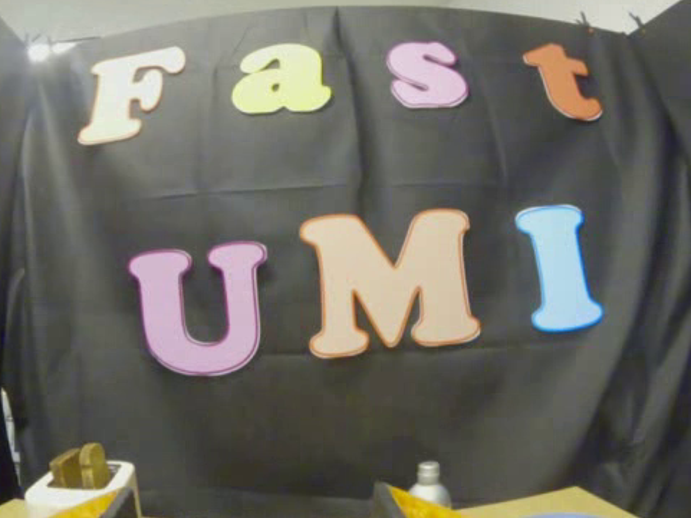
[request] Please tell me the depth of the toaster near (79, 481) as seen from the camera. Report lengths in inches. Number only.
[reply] 18.8
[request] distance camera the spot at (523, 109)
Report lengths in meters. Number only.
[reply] 1.065
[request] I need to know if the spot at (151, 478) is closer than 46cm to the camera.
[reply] no
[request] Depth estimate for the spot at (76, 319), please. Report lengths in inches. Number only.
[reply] 34.3
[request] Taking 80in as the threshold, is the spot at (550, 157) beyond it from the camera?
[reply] no
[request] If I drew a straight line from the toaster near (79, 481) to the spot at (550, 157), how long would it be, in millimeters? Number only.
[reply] 1180
